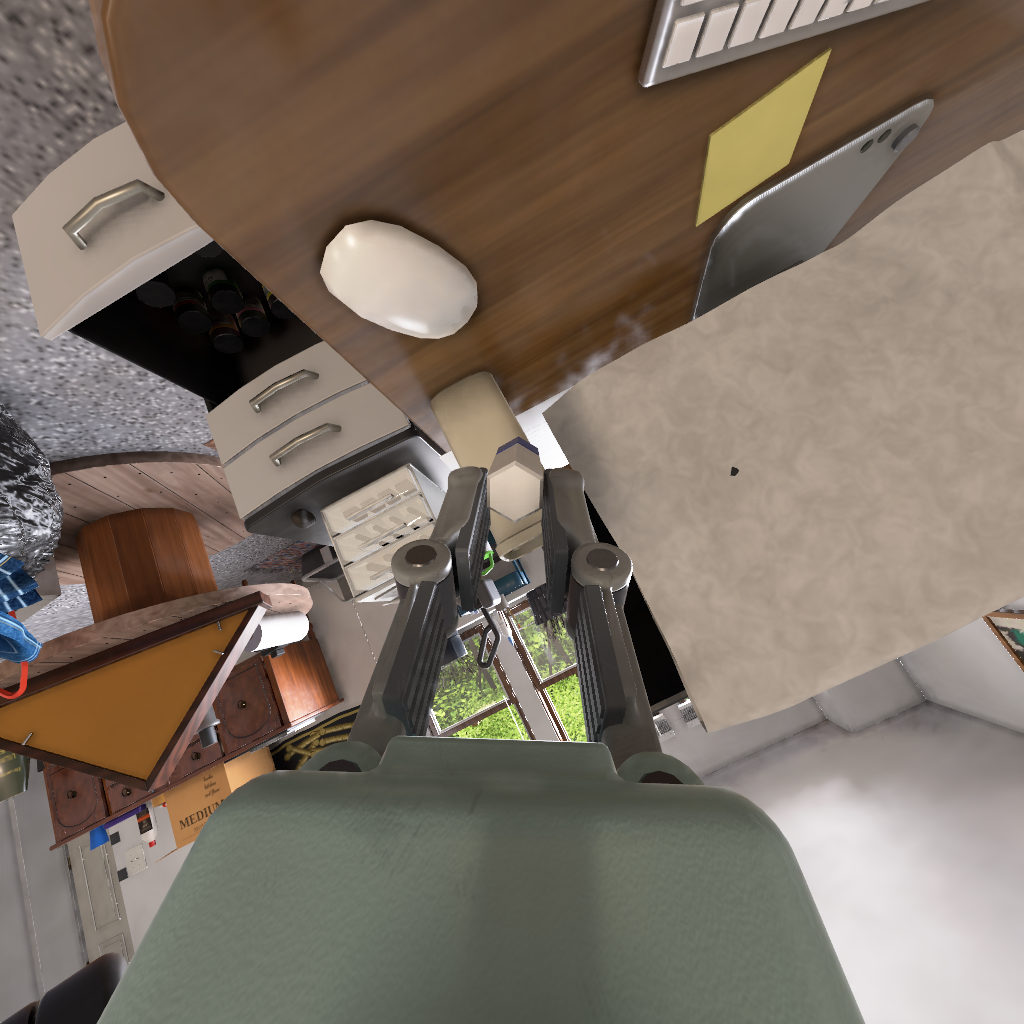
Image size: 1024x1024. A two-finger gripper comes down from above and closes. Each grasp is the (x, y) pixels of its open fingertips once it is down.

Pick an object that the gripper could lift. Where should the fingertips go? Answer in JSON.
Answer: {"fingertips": [[375, 329], [443, 224]]}

